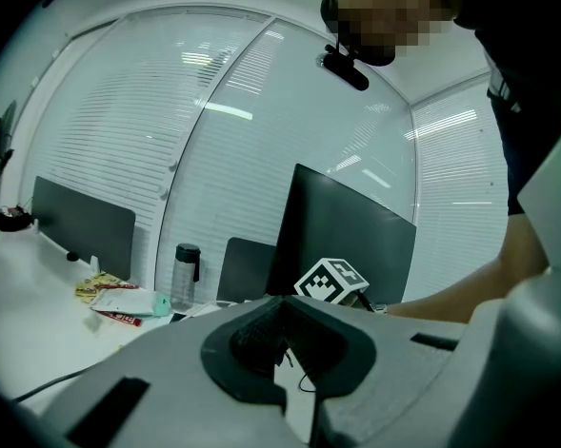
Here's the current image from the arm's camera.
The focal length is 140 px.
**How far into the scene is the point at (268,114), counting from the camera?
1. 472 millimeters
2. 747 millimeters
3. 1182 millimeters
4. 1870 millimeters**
1

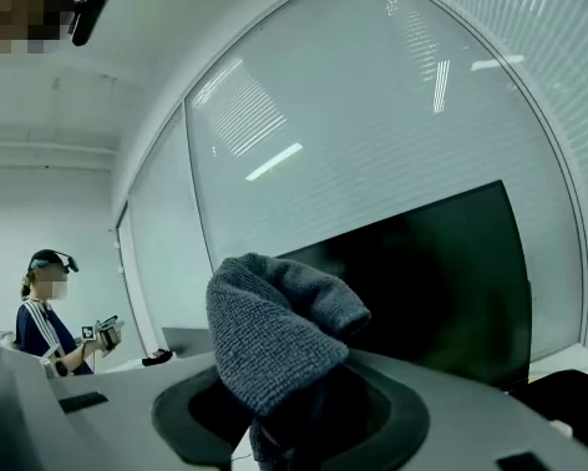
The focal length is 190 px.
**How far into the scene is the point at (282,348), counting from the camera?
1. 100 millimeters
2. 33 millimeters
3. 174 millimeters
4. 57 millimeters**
4

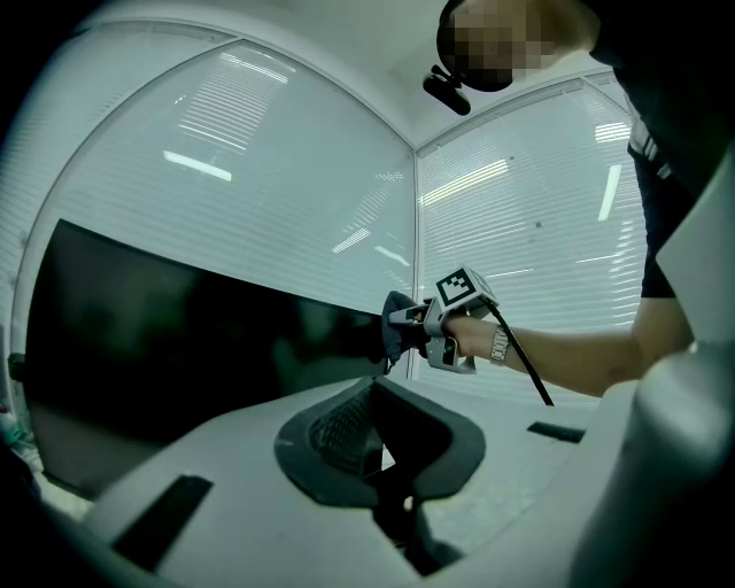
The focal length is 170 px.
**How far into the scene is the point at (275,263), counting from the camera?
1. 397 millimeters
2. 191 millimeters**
1

